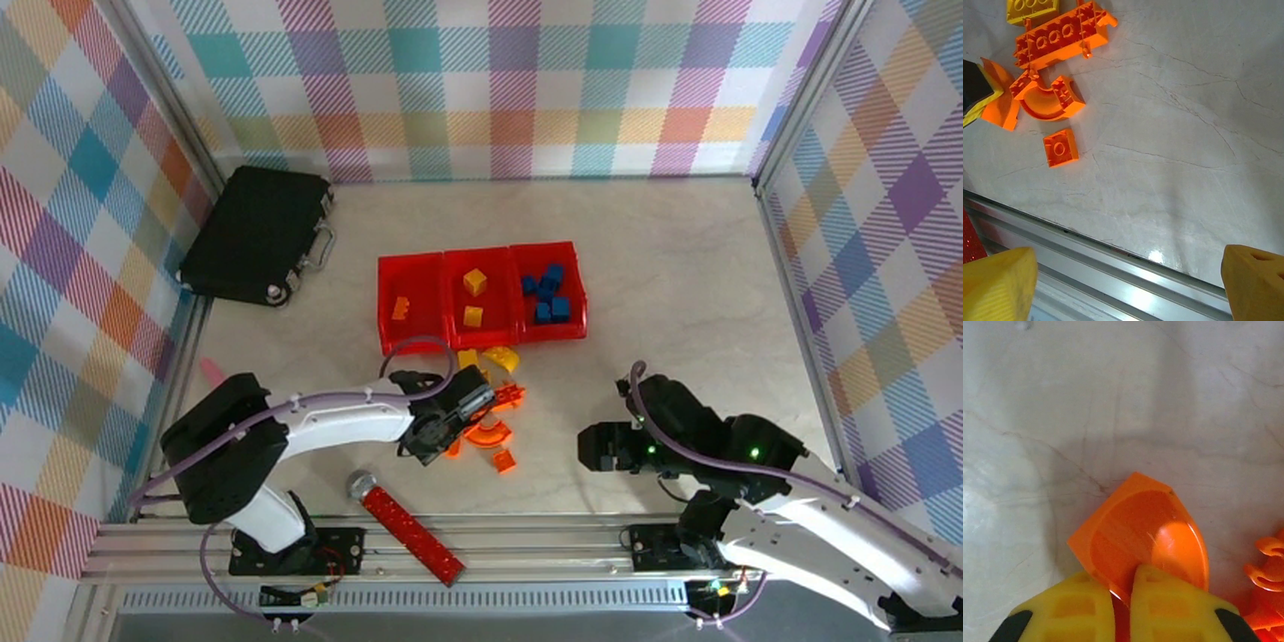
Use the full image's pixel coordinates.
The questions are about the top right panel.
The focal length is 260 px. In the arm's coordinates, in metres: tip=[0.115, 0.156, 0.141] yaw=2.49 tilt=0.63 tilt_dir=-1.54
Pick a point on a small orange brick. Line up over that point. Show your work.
Small orange brick: pixel (1060, 147)
Where the gripper would land: (1197, 206)
Gap right in the picture: about -0.130 m
Gap up in the picture: about 0.053 m
Picture right, in the arm's axes = (cos(yaw), sin(yaw)) = (cos(2.49), sin(2.49)) = (-0.795, 0.606)
Picture up, in the arm's axes = (-sin(yaw), cos(yaw)) = (-0.606, -0.795)
Move = gap right * picture right + gap up * picture up = -0.130 * (-0.795, 0.606) + 0.053 * (-0.606, -0.795) = (0.071, -0.121) m
Target = tip + move = (0.115, 0.156) + (0.071, -0.121) = (0.186, 0.035) m
Distance to move = sqrt(0.071^2 + (-0.121)^2) = 0.140 m
Lined up before the move (within 0.02 m)? 0.140 >= 0.02, so no
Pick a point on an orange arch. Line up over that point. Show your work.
Orange arch: pixel (1047, 100)
Where the gripper would land: (1197, 206)
Gap right in the picture: about -0.144 m
Gap up in the picture: about 0.101 m
Picture right, in the arm's axes = (cos(yaw), sin(yaw)) = (cos(2.49), sin(2.49)) = (-0.795, 0.606)
Picture up, in the arm's axes = (-sin(yaw), cos(yaw)) = (-0.606, -0.795)
Move = gap right * picture right + gap up * picture up = -0.144 * (-0.795, 0.606) + 0.101 * (-0.606, -0.795) = (0.053, -0.168) m
Target = tip + move = (0.115, 0.156) + (0.053, -0.168) = (0.168, -0.012) m
Distance to move = sqrt(0.053^2 + (-0.168)^2) = 0.176 m
Lined up before the move (within 0.02 m)? 0.176 >= 0.02, so no
